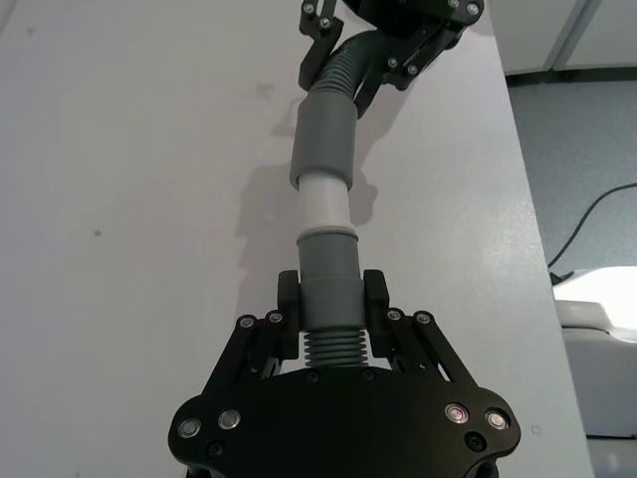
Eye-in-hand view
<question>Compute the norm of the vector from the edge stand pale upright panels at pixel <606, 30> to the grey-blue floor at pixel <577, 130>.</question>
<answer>Around 11.3 in</answer>
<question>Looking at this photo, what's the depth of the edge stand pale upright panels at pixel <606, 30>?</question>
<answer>Around 43.8 in</answer>
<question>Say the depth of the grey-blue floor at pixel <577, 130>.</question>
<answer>Around 49.2 in</answer>
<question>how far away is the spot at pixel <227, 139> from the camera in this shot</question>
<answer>Around 13.2 in</answer>
